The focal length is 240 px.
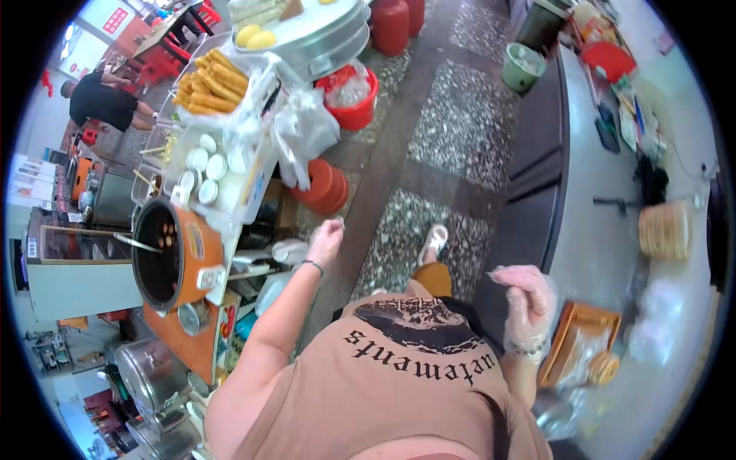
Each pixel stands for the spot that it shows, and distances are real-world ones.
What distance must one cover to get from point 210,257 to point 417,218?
1.121 meters

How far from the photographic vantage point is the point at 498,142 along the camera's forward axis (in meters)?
1.358

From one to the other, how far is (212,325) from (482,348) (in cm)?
95.0

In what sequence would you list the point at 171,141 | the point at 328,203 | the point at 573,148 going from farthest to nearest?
1. the point at 328,203
2. the point at 171,141
3. the point at 573,148

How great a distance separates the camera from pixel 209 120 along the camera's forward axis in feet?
1.782

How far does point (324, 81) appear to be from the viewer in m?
1.167

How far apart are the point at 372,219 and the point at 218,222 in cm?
90.7

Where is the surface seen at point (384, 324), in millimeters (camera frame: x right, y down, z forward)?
(22, 118, 292)

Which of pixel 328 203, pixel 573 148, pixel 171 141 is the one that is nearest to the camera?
pixel 573 148

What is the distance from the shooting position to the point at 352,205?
145.2 centimetres

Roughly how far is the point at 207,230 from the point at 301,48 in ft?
2.358

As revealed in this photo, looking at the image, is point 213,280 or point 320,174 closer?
point 213,280

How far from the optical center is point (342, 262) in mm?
1426

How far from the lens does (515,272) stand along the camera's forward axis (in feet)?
0.736

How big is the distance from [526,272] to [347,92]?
1.255 metres

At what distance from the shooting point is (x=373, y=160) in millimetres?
1440

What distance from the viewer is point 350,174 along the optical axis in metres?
1.471

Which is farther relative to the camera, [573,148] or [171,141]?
[171,141]

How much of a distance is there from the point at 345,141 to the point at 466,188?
84.1cm

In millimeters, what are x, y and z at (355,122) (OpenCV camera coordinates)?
(-75, -672, 1309)

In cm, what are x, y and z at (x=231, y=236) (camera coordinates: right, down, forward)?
(-45.1, 0.8, 68.7)

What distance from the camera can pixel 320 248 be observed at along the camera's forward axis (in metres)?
0.488
